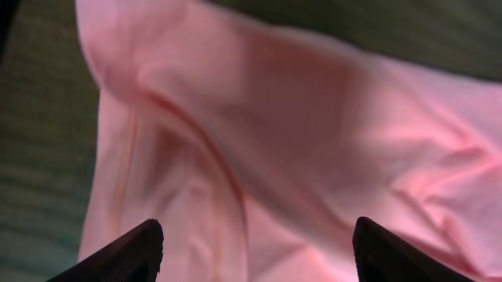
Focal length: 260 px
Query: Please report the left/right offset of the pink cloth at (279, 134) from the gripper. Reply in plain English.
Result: The left-right offset of the pink cloth at (279, 134) with respect to the end effector is 1.6 cm to the right.
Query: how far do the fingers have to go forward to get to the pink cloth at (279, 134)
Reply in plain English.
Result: Ignoring sideways offset, the pink cloth at (279, 134) is ahead of the fingertips along the gripper's pointing direction by 6.0 cm.
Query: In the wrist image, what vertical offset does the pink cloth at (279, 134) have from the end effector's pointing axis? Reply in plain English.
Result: In the eye-in-hand camera, the up/down gap between the gripper's aim and the pink cloth at (279, 134) is 1.2 cm up.
